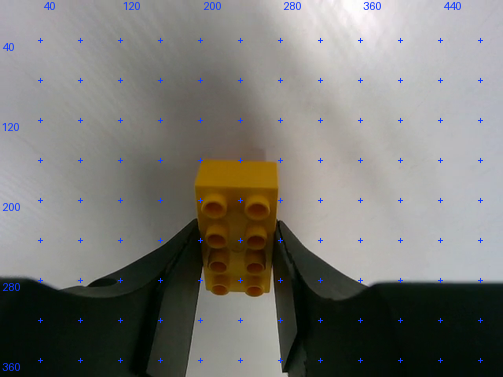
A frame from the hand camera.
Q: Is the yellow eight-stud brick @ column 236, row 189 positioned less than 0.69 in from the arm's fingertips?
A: No
